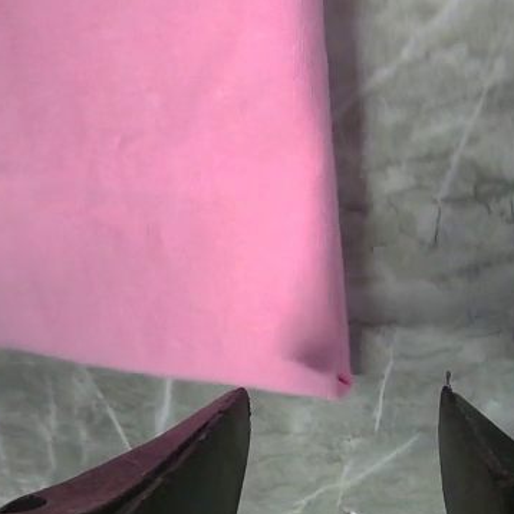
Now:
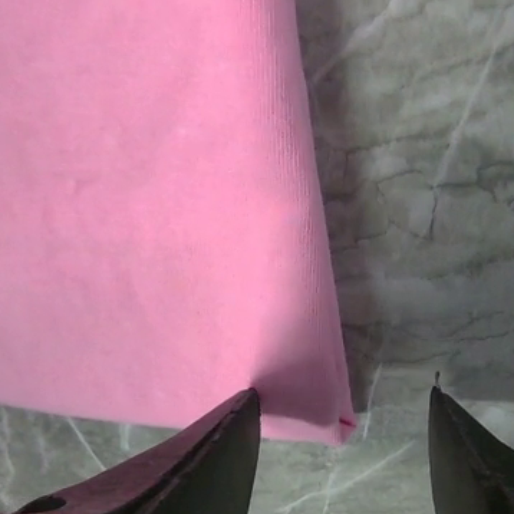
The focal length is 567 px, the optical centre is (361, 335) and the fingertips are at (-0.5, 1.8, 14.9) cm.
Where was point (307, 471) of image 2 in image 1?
[324, 464]
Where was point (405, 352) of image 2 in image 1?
[413, 348]
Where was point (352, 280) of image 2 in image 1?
[367, 282]
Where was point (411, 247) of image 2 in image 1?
[418, 253]
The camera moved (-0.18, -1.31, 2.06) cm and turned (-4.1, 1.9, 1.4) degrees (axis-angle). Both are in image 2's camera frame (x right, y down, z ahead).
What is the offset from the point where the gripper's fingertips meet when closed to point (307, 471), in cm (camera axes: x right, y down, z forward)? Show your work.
In image 1: (324, 464)
Lens distortion: small
With the camera's turn undone = (324, 464) rotated by (4.1, -1.9, -1.4) degrees = (308, 423)
Shift in y = 423 - 471 = -48 px
Pixels from centre = 423 - 335 = 88 px
Depth = (focal length * move down - pixels from centre * move ahead) / shift = (567 * (-1.31) - 88 * 2.06) / (-48) = (-742.77 - 181.28) / (-48) = -924.05 / (-48) = 19.3 cm
Right of the camera = (x - centre x) * depth / focal length = (307 - 361) * 19.3 / 567 = -1.8 cm
Down from the camera = (y - centre y) * depth / focal length = (471 - 335) * 19.3 / 567 = 4.6 cm
From the fingertips = (right, down, depth) - fingertips = (-1.8, 4.6, 19.3) - (-0.5, 1.8, 14.9) = (-1.3, 2.8, 4.4) cm
Would the fingertips close on that exact spot? no
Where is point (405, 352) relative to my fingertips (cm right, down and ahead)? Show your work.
In image 1: (413, 348)
Lens distortion: small
With the camera's turn undone = (413, 348) rotated by (4.1, -1.9, -1.4) degrees = (394, 306)
Shift in y = 306 - 352 = -46 px
Pixels from centre = 306 - 335 = -29 px
Depth = (focal length * move down - pixels from centre * move ahead) / shift = (567 * (-1.31) - (-29) * 2.06) / (-46) = (-742.77 - (-59.74)) / (-46) = -683.03 / (-46) = 14.8 cm
Right of the camera = (x - centre x) * depth / focal length = (405 - 361) * 14.8 / 567 = 1.1 cm
Down from the camera = (y - centre y) * depth / focal length = (352 - 335) * 14.8 / 567 = 0.4 cm
From the fingertips = (right, down, depth) - fingertips = (1.1, 0.4, 14.8) - (-0.5, 1.8, 14.9) = (1.6, -1.4, -0.1) cm
Would the fingertips close on that exact spot? maybe
